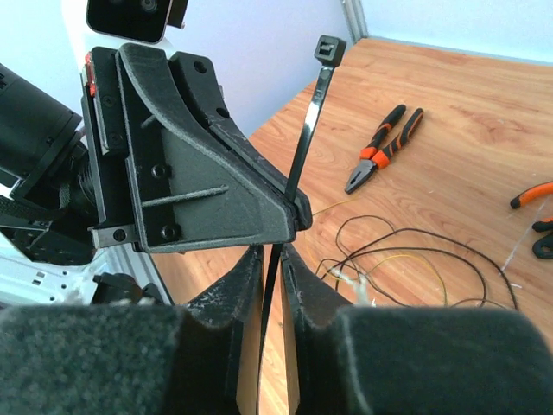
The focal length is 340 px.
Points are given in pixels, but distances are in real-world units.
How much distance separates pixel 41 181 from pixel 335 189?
432mm

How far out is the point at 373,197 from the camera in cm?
52.6

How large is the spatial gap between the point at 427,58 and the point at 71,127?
0.680 m

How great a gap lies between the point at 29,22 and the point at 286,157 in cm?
47.6

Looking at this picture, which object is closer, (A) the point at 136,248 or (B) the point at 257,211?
(B) the point at 257,211

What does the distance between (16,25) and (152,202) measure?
1.858ft

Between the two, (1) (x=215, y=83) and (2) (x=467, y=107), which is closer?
(1) (x=215, y=83)

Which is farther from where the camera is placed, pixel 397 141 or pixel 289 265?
pixel 397 141

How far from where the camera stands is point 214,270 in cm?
58.4

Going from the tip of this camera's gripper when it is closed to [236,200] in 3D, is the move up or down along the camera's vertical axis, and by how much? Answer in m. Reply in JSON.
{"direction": "up", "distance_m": 0.022}

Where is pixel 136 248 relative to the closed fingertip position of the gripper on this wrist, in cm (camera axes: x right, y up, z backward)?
(-6.3, -0.2, -1.9)

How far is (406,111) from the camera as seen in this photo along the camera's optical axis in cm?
60.9

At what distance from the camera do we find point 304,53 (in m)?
0.805

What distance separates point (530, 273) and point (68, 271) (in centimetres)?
55.5

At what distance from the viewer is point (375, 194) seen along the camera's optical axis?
1.733 ft

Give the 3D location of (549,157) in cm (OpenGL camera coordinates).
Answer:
(36.6, 6.3, -44.2)

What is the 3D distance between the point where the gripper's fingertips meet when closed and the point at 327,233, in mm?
385

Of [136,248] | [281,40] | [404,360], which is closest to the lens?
[404,360]

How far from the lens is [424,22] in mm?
683

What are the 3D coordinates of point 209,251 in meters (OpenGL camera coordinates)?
(-0.117, -0.083, -0.610)

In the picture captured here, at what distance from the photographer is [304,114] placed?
29.00 inches

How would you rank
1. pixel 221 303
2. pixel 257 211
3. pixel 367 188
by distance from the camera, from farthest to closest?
pixel 367 188
pixel 257 211
pixel 221 303

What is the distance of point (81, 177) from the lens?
211 millimetres

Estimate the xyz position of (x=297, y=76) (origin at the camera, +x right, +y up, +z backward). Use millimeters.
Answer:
(58, 316, -822)

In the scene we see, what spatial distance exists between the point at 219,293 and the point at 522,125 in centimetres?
56.9

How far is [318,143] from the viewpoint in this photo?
65.9 cm

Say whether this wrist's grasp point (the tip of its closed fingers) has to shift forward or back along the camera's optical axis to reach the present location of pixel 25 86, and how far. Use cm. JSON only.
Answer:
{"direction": "forward", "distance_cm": 5.9}
